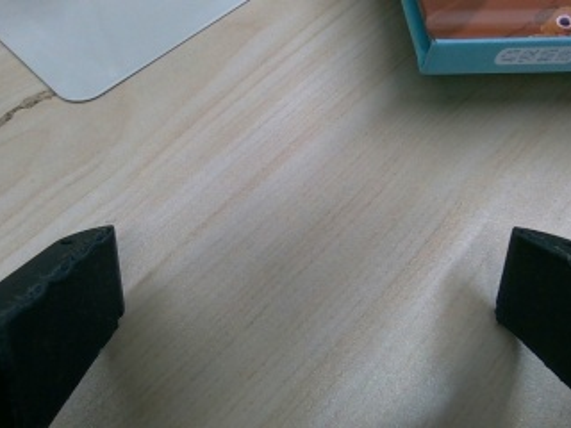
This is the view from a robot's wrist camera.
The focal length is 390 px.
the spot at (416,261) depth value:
104 mm
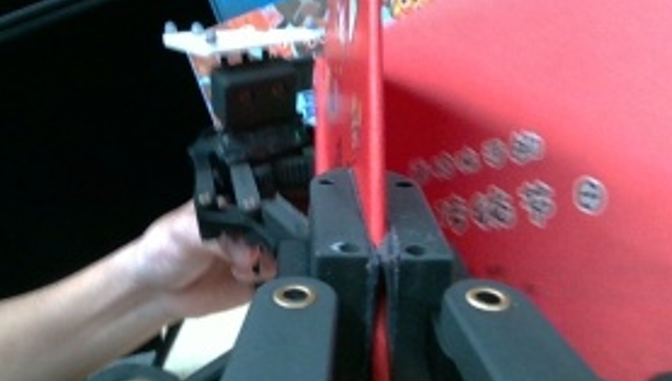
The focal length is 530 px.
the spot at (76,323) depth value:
361 mm
